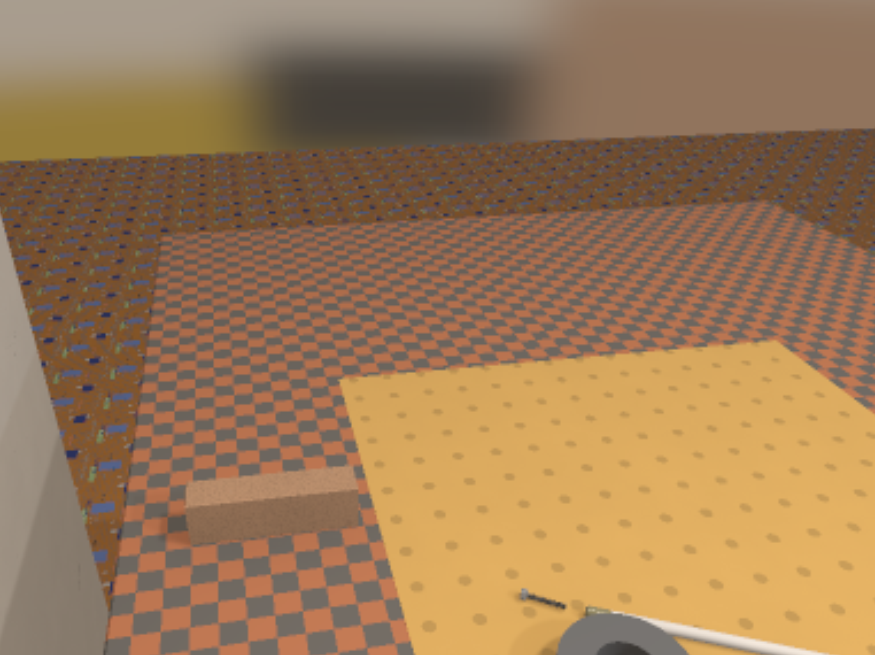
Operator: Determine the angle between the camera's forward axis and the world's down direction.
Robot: 62 deg
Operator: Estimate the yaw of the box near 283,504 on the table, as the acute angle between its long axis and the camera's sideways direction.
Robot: 14 deg
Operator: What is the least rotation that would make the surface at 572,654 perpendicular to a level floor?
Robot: 90 deg
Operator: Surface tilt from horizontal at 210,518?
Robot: 90 deg
